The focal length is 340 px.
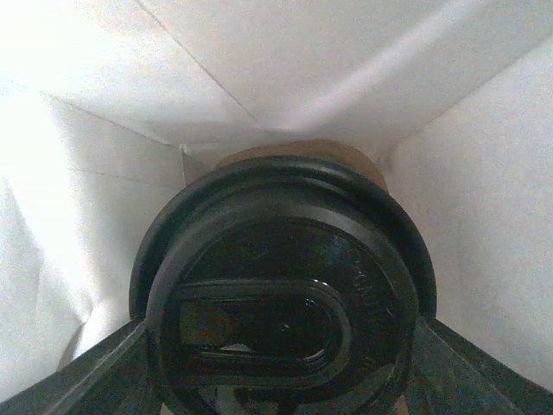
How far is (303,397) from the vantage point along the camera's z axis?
8.7cm

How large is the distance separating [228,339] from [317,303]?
25 millimetres

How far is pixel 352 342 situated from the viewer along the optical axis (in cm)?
8.4

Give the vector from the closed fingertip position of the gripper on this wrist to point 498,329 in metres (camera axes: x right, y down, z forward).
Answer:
(0.092, 0.018, 0.045)

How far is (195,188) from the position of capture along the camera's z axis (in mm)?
88

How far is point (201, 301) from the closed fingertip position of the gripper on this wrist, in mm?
26

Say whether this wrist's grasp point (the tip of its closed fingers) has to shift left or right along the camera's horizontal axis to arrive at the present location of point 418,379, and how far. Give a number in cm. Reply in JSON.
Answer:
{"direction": "right", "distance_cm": 3.6}

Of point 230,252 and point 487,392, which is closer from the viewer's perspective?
point 487,392

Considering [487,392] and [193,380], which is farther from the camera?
[193,380]

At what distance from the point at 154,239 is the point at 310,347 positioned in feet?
0.165

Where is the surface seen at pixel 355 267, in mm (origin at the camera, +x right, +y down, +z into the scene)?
(20, 14, 82)

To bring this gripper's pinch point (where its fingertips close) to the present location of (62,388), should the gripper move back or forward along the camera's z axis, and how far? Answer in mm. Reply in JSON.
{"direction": "back", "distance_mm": 37}

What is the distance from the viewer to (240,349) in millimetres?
87

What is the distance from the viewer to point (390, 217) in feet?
0.298

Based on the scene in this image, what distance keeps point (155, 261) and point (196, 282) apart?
0.060 ft

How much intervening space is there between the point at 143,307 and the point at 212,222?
3.7 cm

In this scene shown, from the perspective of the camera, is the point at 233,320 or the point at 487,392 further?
the point at 233,320

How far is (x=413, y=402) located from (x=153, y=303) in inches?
2.93

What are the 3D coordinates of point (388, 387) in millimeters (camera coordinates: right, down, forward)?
(30, 47, 87)

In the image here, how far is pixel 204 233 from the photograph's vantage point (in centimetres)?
7.9

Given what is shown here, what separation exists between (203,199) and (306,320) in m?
0.041

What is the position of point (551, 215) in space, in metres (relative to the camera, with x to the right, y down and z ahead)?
(0.105, 0.003, 0.126)

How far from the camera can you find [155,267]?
0.309ft

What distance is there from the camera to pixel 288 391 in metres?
0.086

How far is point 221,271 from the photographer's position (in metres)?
0.083
